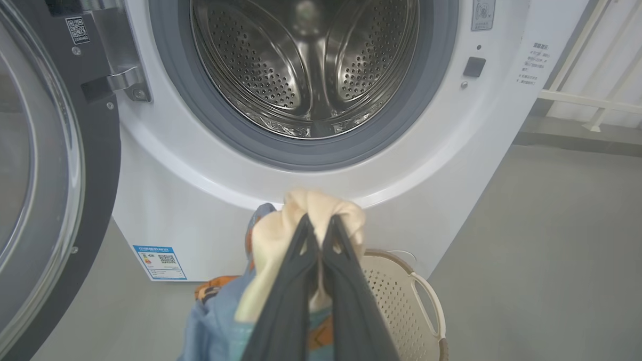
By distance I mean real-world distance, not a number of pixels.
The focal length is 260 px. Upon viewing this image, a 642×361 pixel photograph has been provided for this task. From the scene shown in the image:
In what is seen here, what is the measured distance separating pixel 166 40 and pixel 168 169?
0.158 meters

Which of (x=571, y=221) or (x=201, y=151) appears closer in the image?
(x=201, y=151)

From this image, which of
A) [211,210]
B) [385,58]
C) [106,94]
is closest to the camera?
[106,94]

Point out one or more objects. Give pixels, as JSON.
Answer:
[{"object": "clothes", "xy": [215, 328]}, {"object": "cream-white cloth", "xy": [316, 205]}, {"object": "steel drum", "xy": [305, 66]}, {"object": "washing machine door", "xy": [95, 162]}]

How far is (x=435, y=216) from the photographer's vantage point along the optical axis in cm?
45.2

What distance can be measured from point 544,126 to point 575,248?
735 millimetres

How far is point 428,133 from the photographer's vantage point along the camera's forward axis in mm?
361

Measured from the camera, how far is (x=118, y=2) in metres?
0.232

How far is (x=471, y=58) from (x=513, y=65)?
4.9 centimetres

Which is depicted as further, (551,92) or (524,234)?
(551,92)

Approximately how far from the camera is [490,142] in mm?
360

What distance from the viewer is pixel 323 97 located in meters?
0.380

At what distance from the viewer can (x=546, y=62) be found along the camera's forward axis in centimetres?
29.2

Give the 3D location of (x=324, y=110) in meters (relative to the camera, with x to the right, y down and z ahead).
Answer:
(0.006, -0.101, 0.385)

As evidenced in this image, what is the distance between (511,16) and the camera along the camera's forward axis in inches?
10.53

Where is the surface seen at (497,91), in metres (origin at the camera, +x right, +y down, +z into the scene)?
(0.217, -0.109, 0.315)

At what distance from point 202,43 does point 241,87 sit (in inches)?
2.93

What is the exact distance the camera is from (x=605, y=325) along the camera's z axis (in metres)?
0.540
